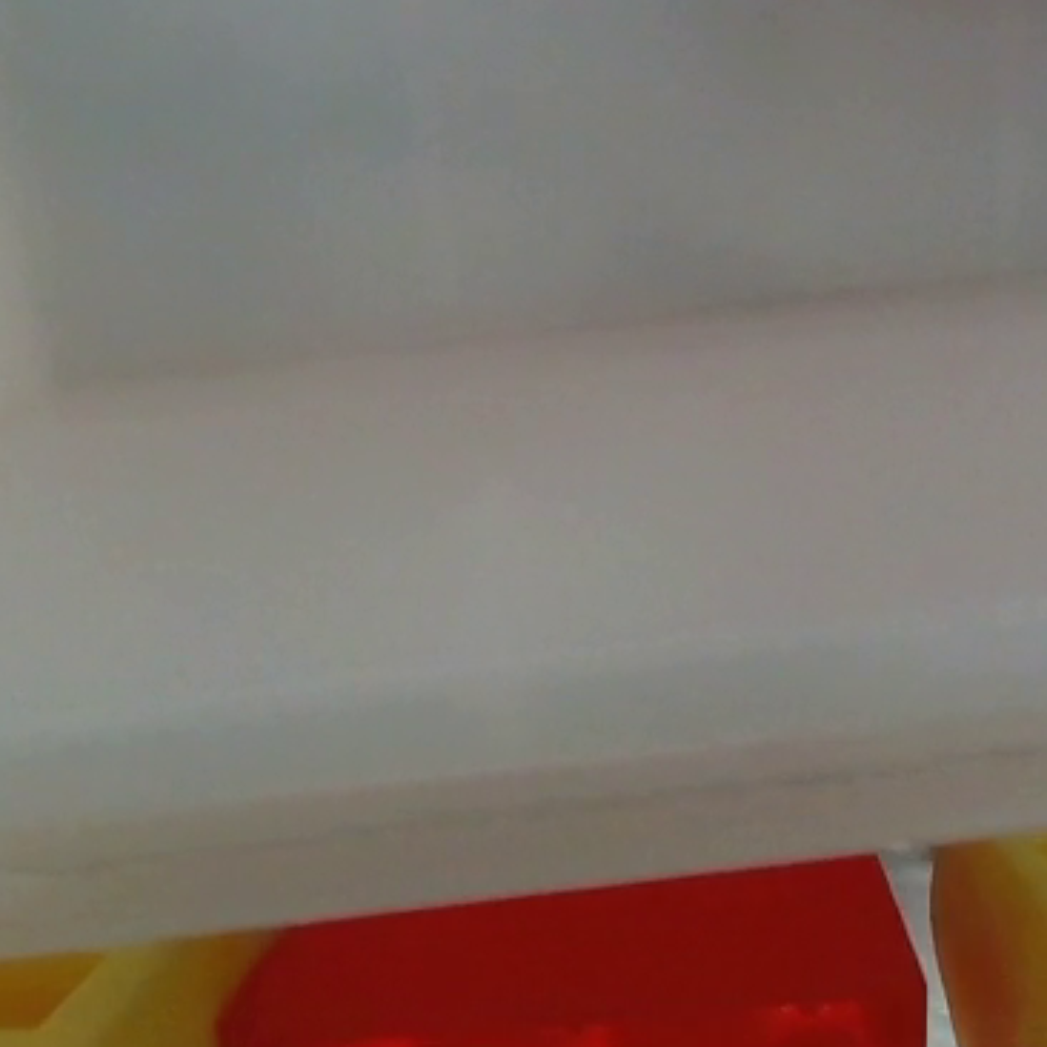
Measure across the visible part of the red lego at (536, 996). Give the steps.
True size ≈ 4.7 cm
Opposite edges: (236, 996), (922, 996)
Size in pixels = 922 - 236 = 686 px
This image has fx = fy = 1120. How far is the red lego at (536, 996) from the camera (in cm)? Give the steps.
Distance = focal length * true size / size in pixels = 1120 * 4.7 / 686 = 7.7 cm
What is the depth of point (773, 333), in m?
0.085
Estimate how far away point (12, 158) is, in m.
0.080
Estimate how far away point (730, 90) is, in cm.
8.0
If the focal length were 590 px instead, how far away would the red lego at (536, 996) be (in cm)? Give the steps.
Distance = focal length * true size / size in pixels = 590 * 4.7 / 686 = 4.0 cm
